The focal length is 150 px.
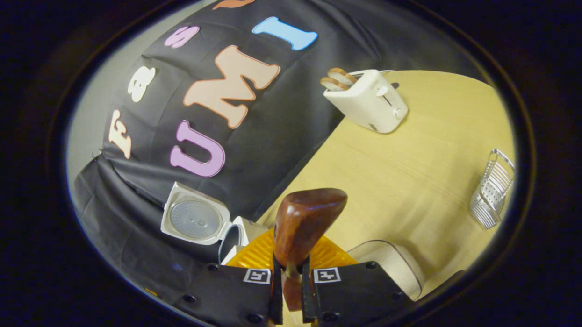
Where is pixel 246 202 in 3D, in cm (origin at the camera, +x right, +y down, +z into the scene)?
(-25.1, 25.0, 79.0)

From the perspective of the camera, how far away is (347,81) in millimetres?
349

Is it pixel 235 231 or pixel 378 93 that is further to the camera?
pixel 235 231

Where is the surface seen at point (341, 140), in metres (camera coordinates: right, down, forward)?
(0.191, -0.099, 0.550)

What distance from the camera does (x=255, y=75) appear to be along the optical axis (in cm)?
51.5

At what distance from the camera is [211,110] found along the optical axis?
0.545 meters

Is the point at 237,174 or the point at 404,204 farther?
the point at 237,174

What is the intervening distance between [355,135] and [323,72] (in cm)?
36.0

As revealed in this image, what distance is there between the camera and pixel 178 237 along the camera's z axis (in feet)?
1.269

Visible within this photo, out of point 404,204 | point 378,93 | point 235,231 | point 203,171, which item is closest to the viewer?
point 404,204

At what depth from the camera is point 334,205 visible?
0.066m

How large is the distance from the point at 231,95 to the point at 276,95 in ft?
0.631

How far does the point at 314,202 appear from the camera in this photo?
66 millimetres

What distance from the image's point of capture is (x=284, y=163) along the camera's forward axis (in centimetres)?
72.8

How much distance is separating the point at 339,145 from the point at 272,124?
301 millimetres

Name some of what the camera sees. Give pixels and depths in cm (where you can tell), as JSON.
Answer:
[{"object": "clear container", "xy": [390, 264]}, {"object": "wooden spoon", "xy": [303, 223], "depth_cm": 6.5}, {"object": "wire chopstick holder", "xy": [492, 189]}]

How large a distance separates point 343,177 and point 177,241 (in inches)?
38.08

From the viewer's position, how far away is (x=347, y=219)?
1.090 ft
